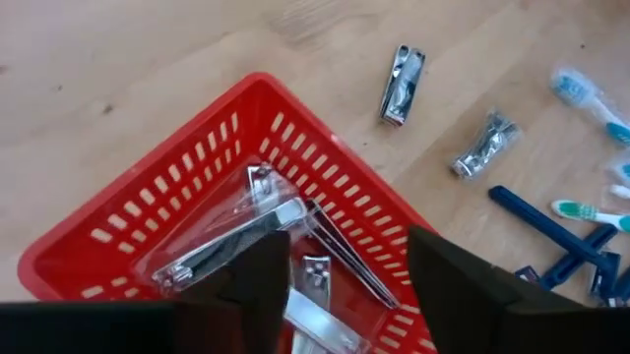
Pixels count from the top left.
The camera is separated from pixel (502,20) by twenty-nine centimetres.
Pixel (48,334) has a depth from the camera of four centimetres.
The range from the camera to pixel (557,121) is twenty-eight centimetres.
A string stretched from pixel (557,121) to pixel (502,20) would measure eleven centimetres.
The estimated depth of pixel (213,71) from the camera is nineteen centimetres.
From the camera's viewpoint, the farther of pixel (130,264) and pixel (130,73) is pixel (130,73).
